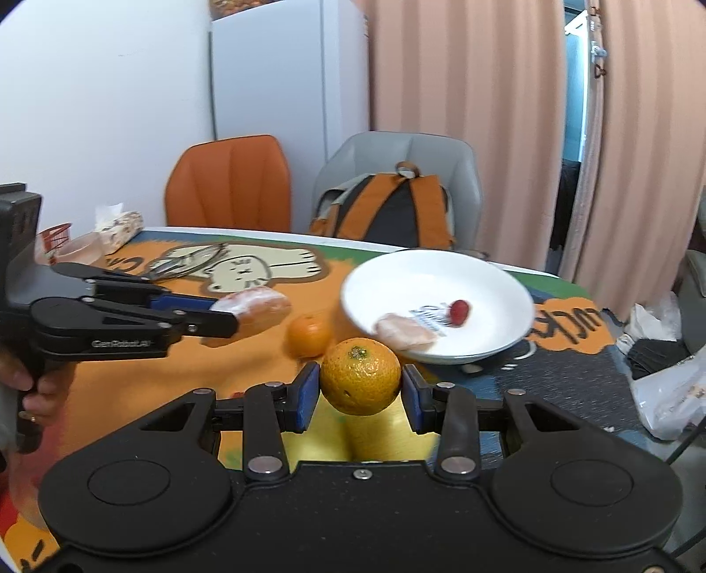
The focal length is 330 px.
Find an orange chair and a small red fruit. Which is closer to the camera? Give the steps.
Orange chair: at (230, 180), depth ≈ 108.1 cm
Small red fruit: at (459, 311), depth ≈ 33.4 cm
Depths: 33.4 < 108.1
Closer: small red fruit
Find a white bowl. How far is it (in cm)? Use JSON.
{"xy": [507, 291], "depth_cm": 35.6}
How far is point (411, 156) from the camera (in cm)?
86.0
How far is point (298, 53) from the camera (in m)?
0.907
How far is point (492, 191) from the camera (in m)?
1.400
